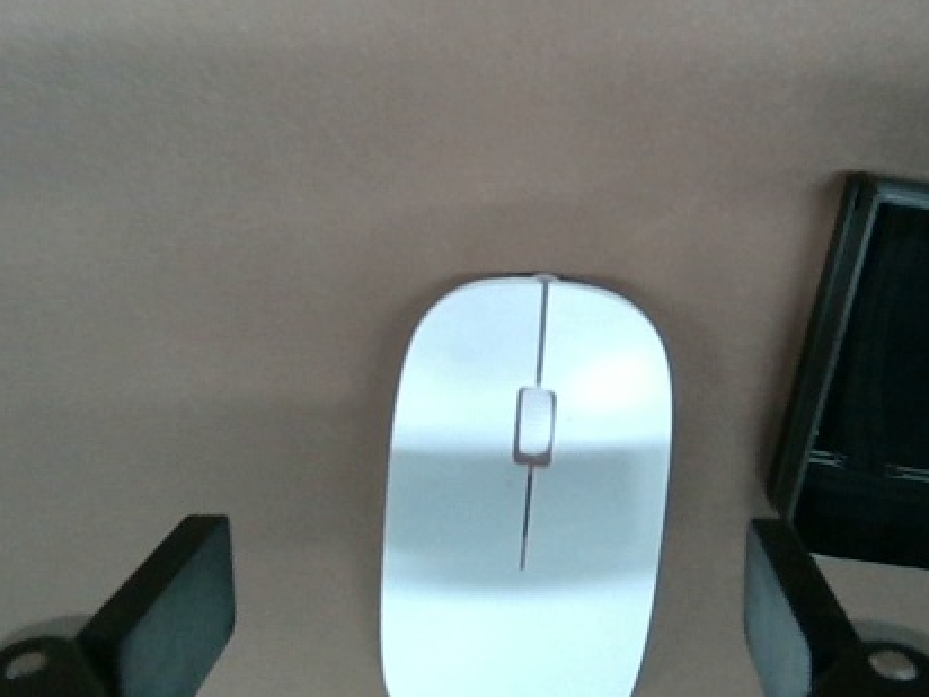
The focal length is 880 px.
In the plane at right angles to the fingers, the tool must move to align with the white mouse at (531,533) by 0.8cm right and 0.0cm up.
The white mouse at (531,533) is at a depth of 17.9cm.
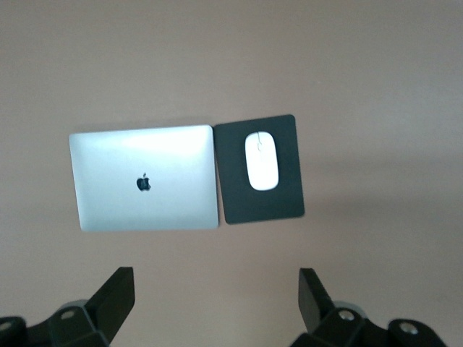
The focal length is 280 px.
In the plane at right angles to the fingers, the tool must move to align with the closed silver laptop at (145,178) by 17.3cm left and 2.1cm up.
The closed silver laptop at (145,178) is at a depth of 57.6cm.
